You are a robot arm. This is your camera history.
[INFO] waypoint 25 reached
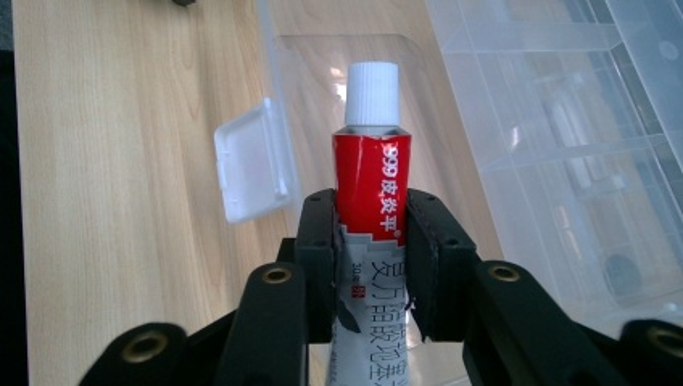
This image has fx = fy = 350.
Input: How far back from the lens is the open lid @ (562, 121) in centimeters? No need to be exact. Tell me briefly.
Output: Roughly 40 centimeters.
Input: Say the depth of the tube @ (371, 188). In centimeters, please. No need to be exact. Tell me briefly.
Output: About 9 centimeters from the camera.
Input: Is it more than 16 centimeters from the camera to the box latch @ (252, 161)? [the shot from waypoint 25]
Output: Yes
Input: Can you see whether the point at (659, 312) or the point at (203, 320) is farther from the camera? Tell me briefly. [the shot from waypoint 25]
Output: The point at (659, 312) lies farther out.
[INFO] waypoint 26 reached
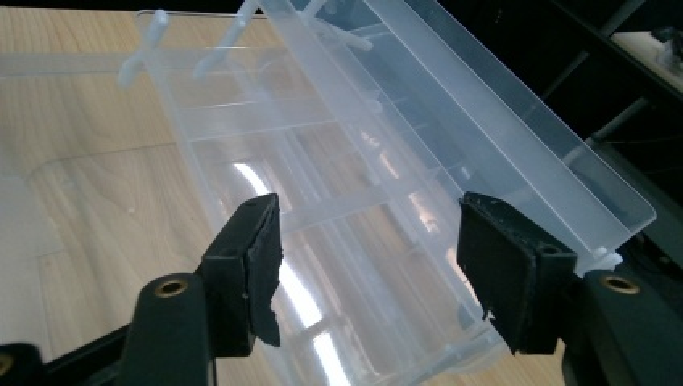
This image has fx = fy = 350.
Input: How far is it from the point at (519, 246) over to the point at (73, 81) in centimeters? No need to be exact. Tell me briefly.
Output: Roughly 45 centimeters.
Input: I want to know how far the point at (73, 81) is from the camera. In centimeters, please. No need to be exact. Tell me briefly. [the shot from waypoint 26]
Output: That's 37 centimeters.
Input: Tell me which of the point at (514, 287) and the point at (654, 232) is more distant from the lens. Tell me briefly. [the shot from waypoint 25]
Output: The point at (654, 232) is more distant.
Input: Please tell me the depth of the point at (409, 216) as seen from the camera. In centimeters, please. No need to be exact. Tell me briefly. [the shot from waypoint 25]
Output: Maybe 9 centimeters.
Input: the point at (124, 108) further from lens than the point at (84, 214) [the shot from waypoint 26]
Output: Yes
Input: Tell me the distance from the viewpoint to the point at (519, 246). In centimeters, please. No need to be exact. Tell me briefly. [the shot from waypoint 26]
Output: 7 centimeters.
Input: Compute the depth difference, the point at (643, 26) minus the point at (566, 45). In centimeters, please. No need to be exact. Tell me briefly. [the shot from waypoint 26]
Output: Something like -64 centimeters.
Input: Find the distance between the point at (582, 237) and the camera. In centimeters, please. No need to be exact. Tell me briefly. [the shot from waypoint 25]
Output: About 36 centimeters from the camera.
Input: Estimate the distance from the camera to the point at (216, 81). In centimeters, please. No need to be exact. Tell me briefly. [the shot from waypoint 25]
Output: 31 centimeters, roughly.
